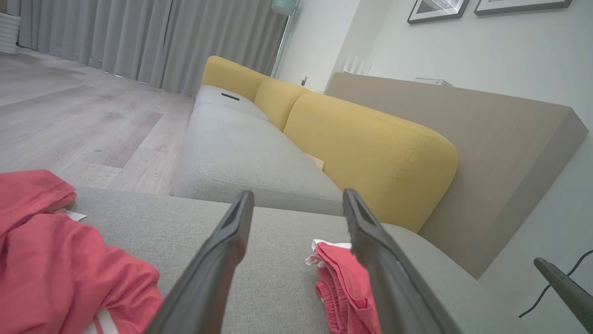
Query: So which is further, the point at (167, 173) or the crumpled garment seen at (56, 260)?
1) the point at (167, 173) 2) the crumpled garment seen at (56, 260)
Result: 1) the point at (167, 173)
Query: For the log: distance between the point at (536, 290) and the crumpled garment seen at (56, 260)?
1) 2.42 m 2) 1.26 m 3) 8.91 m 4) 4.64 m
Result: 2) 1.26 m
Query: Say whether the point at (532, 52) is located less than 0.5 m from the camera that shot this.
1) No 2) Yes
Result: 1) No
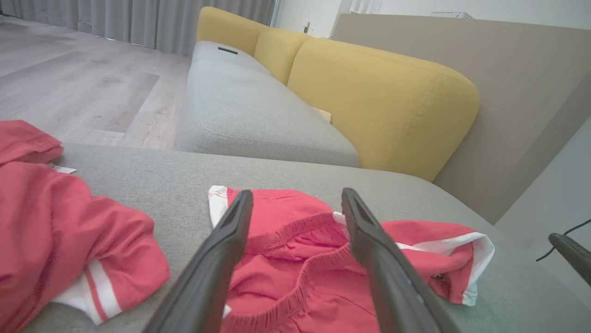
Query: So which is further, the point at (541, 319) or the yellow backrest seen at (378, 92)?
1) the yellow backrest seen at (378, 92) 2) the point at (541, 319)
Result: 1) the yellow backrest seen at (378, 92)
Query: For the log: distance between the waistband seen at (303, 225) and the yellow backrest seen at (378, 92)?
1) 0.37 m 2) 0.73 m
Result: 2) 0.73 m
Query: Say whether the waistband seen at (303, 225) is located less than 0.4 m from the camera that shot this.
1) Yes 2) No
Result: 1) Yes
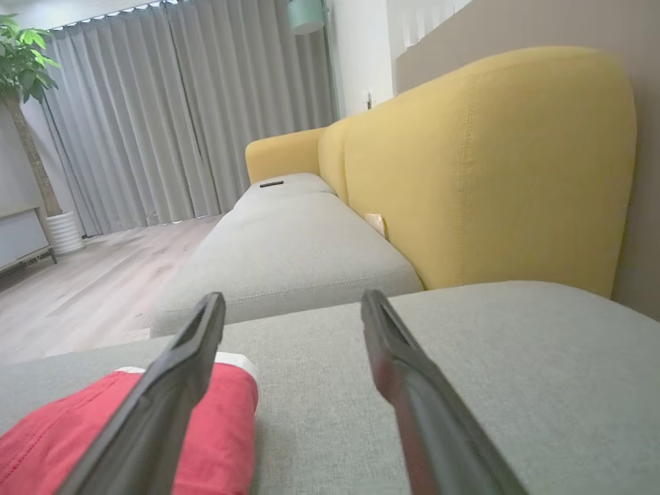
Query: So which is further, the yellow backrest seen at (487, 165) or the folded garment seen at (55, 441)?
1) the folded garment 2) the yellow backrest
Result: 2) the yellow backrest
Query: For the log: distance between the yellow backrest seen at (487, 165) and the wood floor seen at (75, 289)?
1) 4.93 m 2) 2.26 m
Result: 2) 2.26 m
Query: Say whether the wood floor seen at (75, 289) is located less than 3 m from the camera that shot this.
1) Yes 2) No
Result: 1) Yes
